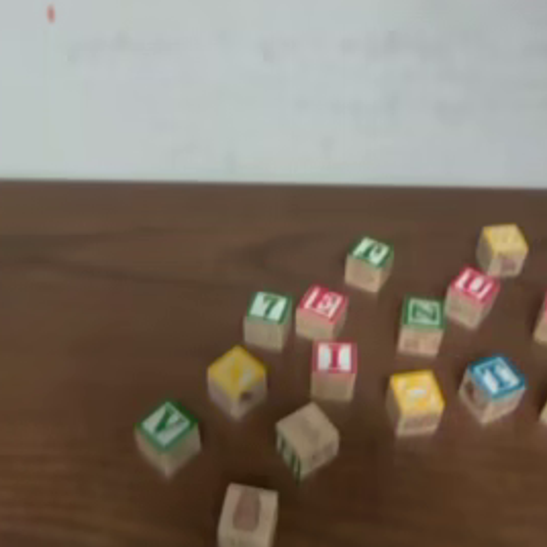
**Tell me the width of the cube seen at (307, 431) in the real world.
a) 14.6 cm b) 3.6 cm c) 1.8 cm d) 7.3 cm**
b

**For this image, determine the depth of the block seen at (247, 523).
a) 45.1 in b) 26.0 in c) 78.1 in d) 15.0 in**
d

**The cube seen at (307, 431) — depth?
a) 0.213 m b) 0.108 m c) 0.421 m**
c

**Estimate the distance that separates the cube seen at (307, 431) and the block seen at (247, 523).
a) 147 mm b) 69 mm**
b

